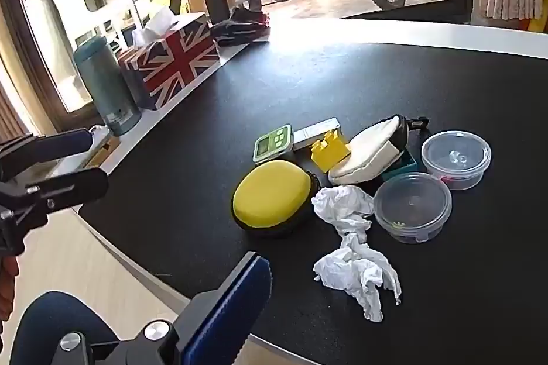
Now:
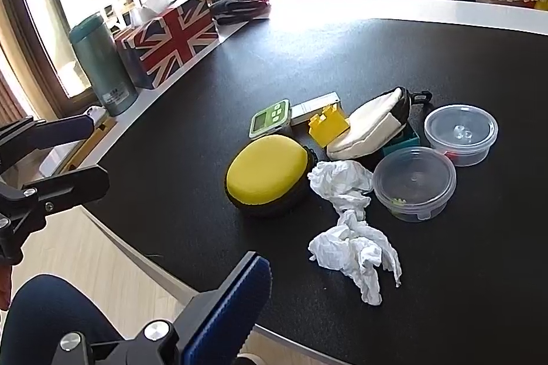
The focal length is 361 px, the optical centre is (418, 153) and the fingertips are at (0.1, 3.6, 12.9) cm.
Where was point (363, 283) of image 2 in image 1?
[365, 301]
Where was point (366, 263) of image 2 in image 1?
[368, 283]
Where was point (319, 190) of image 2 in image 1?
[323, 215]
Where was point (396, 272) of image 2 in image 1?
[396, 291]
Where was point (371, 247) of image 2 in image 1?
[373, 268]
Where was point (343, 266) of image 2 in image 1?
[347, 286]
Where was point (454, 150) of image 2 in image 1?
[449, 175]
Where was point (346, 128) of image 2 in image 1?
[347, 155]
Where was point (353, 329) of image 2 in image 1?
[355, 344]
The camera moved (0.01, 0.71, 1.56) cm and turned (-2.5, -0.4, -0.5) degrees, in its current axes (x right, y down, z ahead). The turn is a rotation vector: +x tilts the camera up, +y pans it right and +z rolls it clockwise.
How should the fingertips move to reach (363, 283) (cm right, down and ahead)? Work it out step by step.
Same point in image 1: (365, 301)
Lens distortion: small
With the camera's turn undone = (365, 301) rotated by (2.5, 0.4, 0.5) degrees = (367, 282)
Parallax in x = 367 - 363 = 4 px, too small to triangulate
Depth ≈ 21.1 cm
Right of the camera ≈ -3.4 cm
Down from the camera ≈ 8.0 cm
Offset = (right, down, depth) - fingertips = (-3.4, 8.0, 21.1) - (0.1, 3.6, 12.9) = (-3.5, 4.4, 8.2) cm
Would the fingertips close on that exact spot? no
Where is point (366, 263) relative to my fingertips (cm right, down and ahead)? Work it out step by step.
Same point in image 1: (368, 283)
Lens distortion: small
With the camera's turn undone = (368, 283) rotated by (2.5, 0.4, 0.5) degrees = (370, 265)
Parallax in x = 370 - 366 = 4 px, too small to triangulate
Depth ≈ 20.4 cm
Right of the camera ≈ -3.1 cm
Down from the camera ≈ 6.5 cm
Offset = (right, down, depth) - fingertips = (-3.1, 6.5, 20.4) - (0.1, 3.6, 12.9) = (-3.2, 2.9, 7.5) cm
Would the fingertips close on that exact spot? no
